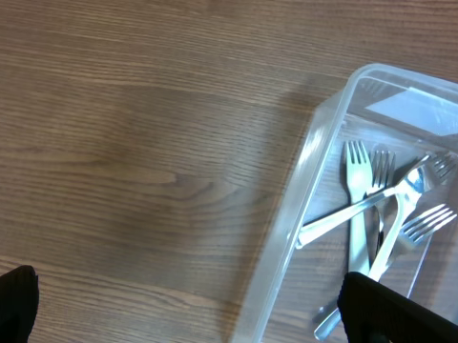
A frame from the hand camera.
1. Report the depth value at the metal fork at (417, 230).
0.32 metres
2. Is the metal fork at (417, 230) on the gripper's right or left side?
right
